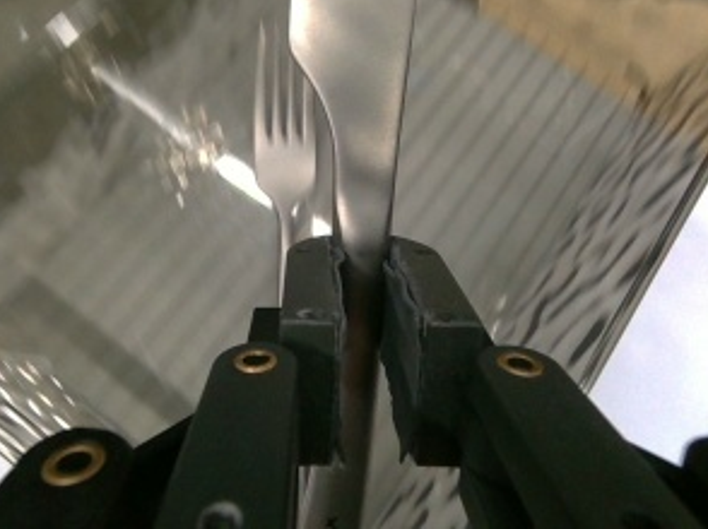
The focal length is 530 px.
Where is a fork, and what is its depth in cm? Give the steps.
Location: (282, 128)
Opposite edges: (256, 162), (314, 162)
Size in the image = 314 - 256 = 58 px
Real size ≈ 2.2 cm
Distance = focal length * real size / size in the image = 530 * 2.2 / 58 = 20.1 cm
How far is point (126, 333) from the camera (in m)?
0.19
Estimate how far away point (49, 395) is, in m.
0.18
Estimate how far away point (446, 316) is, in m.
0.07
